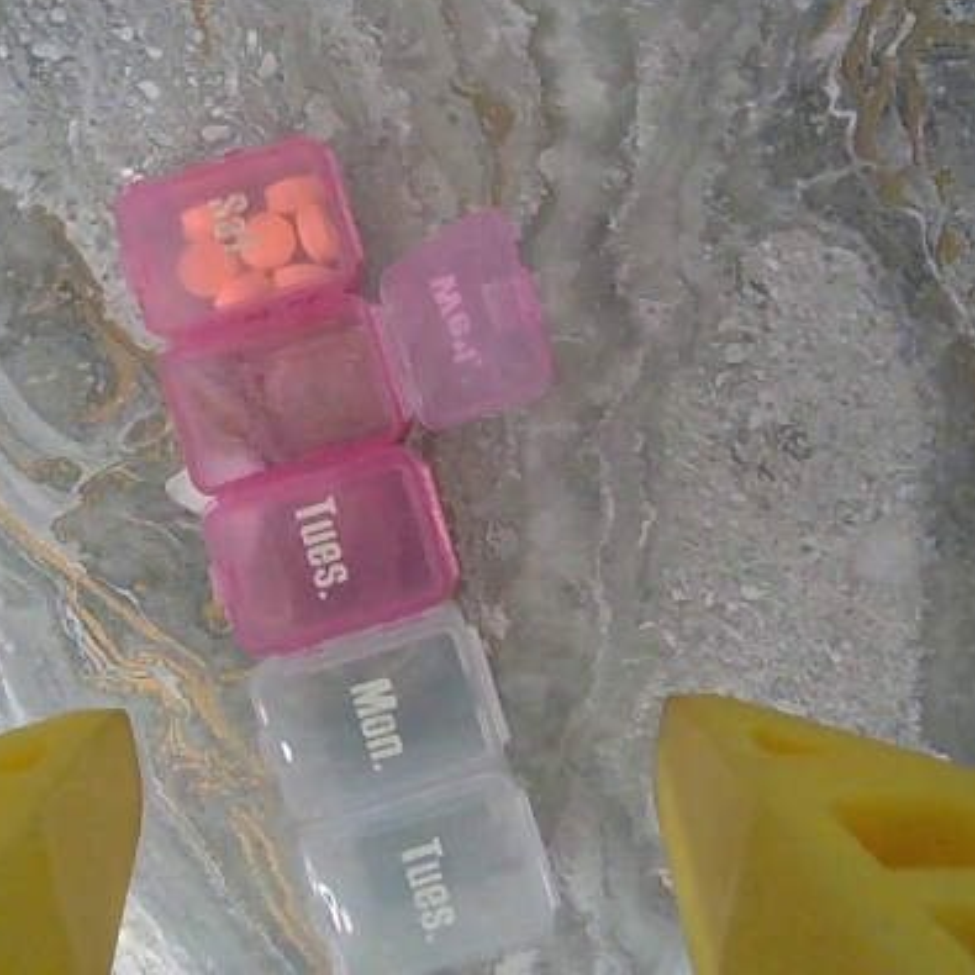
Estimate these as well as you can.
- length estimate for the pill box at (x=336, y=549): 4 centimeters
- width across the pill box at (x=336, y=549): 3 centimeters
